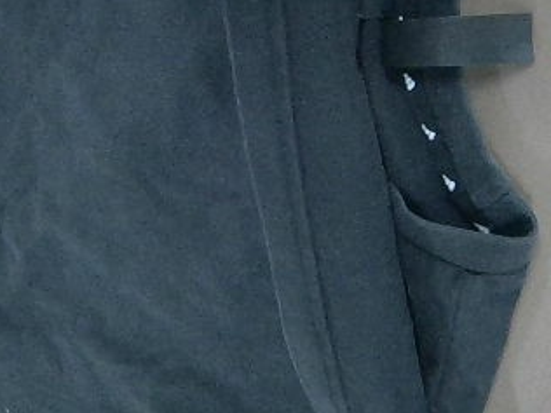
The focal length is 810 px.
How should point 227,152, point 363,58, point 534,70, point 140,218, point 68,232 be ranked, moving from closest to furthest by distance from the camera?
point 534,70, point 363,58, point 227,152, point 140,218, point 68,232

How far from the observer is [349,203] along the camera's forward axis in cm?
28.5

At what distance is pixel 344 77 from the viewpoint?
283mm

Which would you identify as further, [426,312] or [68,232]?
[68,232]

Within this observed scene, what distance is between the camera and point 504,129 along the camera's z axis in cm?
27.3

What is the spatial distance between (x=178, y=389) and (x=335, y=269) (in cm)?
11.7

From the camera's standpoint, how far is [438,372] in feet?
0.991

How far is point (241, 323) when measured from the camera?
0.342 metres

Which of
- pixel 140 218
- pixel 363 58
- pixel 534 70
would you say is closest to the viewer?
pixel 534 70

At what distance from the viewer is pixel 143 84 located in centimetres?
33.2

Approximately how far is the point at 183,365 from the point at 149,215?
69 mm

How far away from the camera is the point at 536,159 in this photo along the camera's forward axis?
271mm

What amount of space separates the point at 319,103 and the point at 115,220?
0.402 ft

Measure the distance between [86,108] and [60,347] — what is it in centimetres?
12.3

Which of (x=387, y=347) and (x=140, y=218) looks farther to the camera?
(x=140, y=218)

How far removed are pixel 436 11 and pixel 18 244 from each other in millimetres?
234

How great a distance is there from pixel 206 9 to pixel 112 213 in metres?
0.105

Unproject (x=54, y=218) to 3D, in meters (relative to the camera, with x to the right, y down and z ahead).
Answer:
(-0.104, 0.006, 0.377)

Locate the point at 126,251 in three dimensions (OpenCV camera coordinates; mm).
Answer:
(-67, 20, 360)

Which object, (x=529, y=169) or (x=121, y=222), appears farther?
(x=121, y=222)

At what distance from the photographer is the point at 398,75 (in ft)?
0.926

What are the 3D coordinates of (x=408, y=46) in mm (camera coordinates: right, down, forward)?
(45, -54, 270)

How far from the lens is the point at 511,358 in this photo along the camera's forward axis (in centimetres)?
29.5
